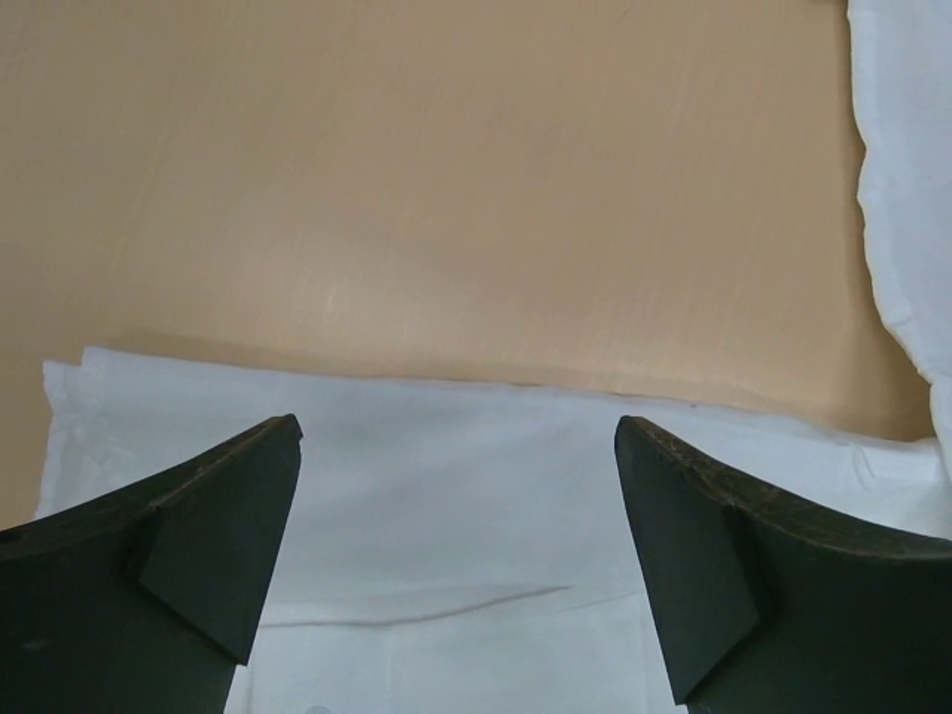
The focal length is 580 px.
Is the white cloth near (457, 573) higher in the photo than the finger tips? No.
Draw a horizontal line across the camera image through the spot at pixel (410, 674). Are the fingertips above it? Yes.
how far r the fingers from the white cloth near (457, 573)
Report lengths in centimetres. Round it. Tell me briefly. Estimated at 12cm.
